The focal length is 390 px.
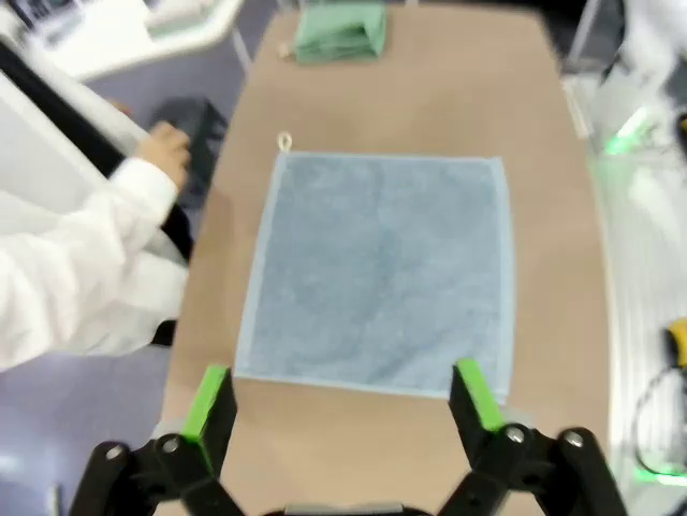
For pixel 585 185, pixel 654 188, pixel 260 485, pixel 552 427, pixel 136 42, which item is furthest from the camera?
pixel 136 42

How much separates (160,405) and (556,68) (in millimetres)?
1682

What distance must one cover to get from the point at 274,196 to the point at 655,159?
814 millimetres

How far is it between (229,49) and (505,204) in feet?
7.380

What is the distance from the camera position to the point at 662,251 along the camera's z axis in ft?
1.899

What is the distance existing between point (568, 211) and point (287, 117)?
1.554 ft

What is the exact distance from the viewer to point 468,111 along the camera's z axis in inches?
22.86

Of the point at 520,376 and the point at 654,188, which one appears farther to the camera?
the point at 654,188

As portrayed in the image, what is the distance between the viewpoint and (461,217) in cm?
51.5

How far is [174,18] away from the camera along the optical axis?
30.77 inches

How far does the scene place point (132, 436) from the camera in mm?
1364

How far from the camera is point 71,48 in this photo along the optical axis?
0.956m

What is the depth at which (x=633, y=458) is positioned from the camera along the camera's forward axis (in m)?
0.464

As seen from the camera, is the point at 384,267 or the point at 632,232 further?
the point at 632,232

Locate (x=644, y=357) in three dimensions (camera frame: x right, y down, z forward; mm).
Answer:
(534, 161, 524)

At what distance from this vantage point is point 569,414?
0.402m

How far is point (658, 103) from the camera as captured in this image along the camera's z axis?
57.1 cm

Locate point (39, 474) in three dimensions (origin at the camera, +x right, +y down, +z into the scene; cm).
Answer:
(-155.4, 107.2, 134.7)

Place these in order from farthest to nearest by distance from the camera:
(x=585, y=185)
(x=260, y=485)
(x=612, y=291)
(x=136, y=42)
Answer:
1. (x=136, y=42)
2. (x=612, y=291)
3. (x=585, y=185)
4. (x=260, y=485)

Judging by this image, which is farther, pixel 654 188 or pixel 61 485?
pixel 61 485

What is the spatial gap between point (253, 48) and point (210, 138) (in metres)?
1.060

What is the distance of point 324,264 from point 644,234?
0.622 meters

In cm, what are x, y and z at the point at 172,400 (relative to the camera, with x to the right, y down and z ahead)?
(-23.4, 18.6, 48.3)
